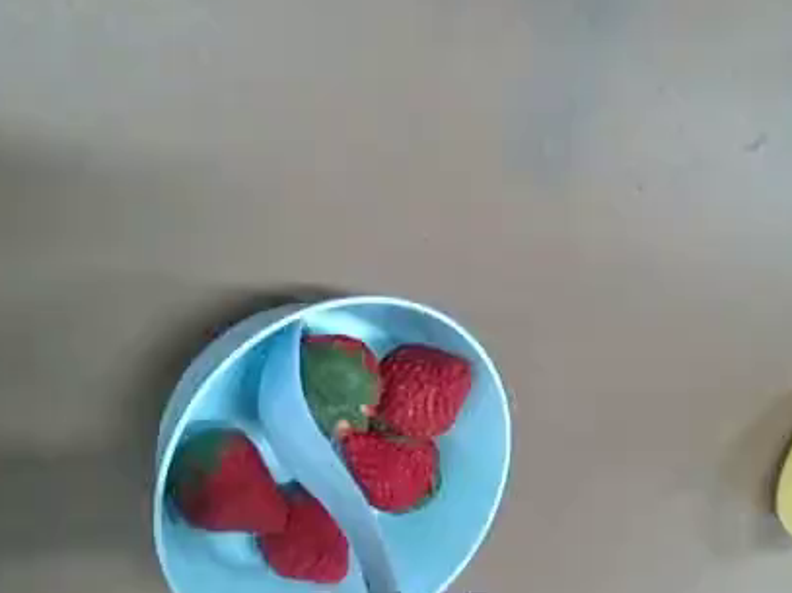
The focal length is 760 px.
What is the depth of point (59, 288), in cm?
21.1
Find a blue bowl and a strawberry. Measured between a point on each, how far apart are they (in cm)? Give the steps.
Blue bowl: pixel (220, 582), depth ≈ 24.0 cm
Strawberry: pixel (429, 380), depth ≈ 24.6 cm
Difference in the image plane ≈ 9.3 cm
Depth difference = 24.6 − 24.0 = 0.6 cm
Straight-line distance = √(difference in the image plane² + depth difference²) = √(9.3² + 0.6²) = 9.3 cm
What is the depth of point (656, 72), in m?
0.30
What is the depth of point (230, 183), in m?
0.23
